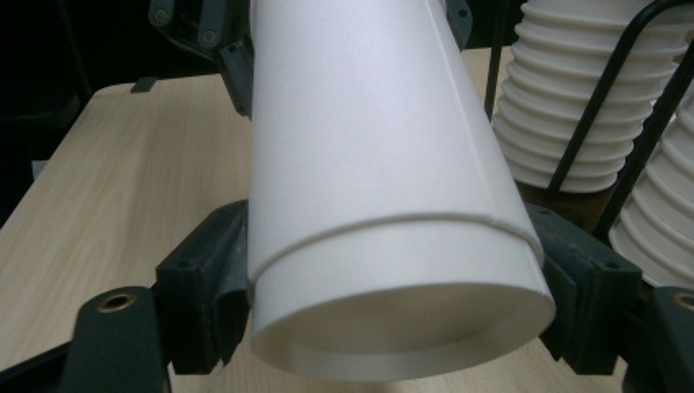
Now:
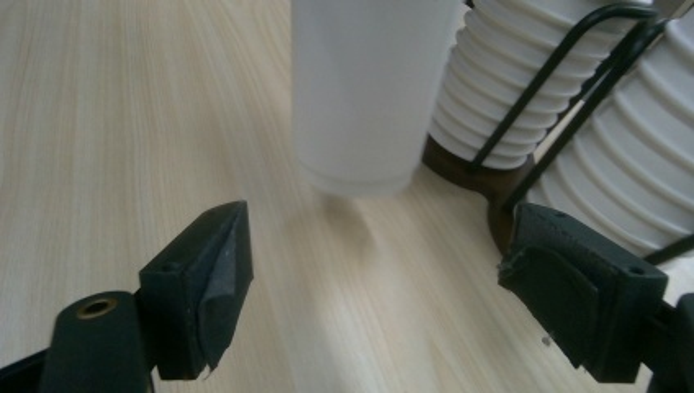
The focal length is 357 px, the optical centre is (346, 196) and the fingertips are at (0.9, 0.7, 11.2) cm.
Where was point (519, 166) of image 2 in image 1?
[610, 186]
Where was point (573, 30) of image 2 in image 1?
[627, 32]
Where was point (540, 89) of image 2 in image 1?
[608, 98]
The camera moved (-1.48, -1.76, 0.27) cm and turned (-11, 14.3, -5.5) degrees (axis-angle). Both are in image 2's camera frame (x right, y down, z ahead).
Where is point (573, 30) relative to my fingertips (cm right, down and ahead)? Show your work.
Match in image 1: (627, 32)
Lens distortion: small
Corrected for the turn = (627, 32) rotated by (11, -14.3, 5.5) degrees = (539, -2)
Shift in x = 539 − 573 = -34 px
Pixels from centre = 539 − 346 = 193 px
Depth = (focal length × move right − pixels from centre × move ahead) / shift = (357 × (-1.48) − 193 × 0.27) / (-34) = (-528.36 − 52.11) / (-34) = -580.47 / (-34) = 17.1 cm
Right of the camera = (x − centre x) × depth / focal length = (573 − 346) × 17.1 / 357 = 10.9 cm
Down from the camera = (y − centre y) × depth / focal length = (30 − 196) × 17.1 / 357 = -8.0 cm
Offset = (right, down, depth) − fingertips = (10.9, -8.0, 17.1) − (0.9, 0.7, 11.2) = (10.0, -8.7, 5.9) cm
Would the fingertips close on that exact spot? no
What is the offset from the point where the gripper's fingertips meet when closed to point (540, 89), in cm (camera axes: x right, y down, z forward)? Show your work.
Match in image 1: (608, 98)
Lens distortion: small
Corrected for the turn = (608, 98) rotated by (11, -14.3, 5.5) degrees = (511, 59)
Shift in y = 59 − 89 = -30 px
Pixels from centre = 59 − 196 = -137 px
Depth = (focal length × move down − pixels from centre × move ahead) / shift = (357 × (-1.76) − (-137) × 0.27) / (-30) = (-628.32 − (-36.99)) / (-30) = -591.33 / (-30) = 19.7 cm
Right of the camera = (x − centre x) × depth / focal length = (540 − 346) × 19.7 / 357 = 10.7 cm
Down from the camera = (y − centre y) × depth / focal length = (89 − 196) × 19.7 / 357 = -5.9 cm
Offset = (right, down, depth) − fingertips = (10.7, -5.9, 19.7) − (0.9, 0.7, 11.2) = (9.8, -6.6, 8.5) cm
Would the fingertips close on that exact spot? no
